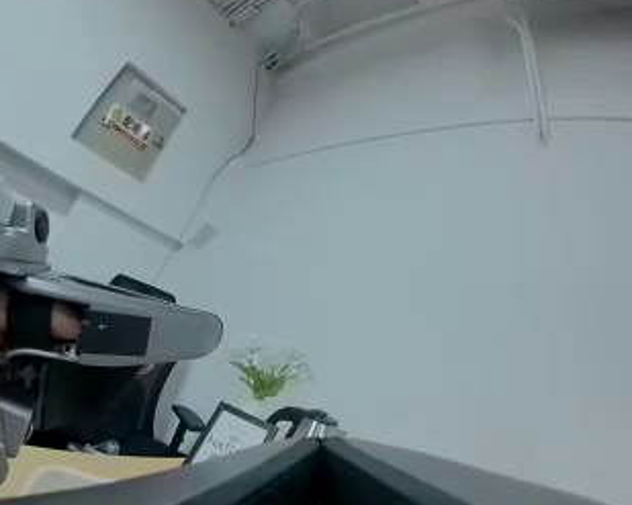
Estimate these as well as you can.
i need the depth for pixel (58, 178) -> 1.299 meters.
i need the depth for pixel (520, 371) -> 0.686 meters.
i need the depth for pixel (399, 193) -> 1.182 meters.
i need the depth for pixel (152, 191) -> 1.669 meters.
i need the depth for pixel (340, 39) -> 1.887 meters.
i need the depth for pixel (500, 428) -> 0.647 meters.
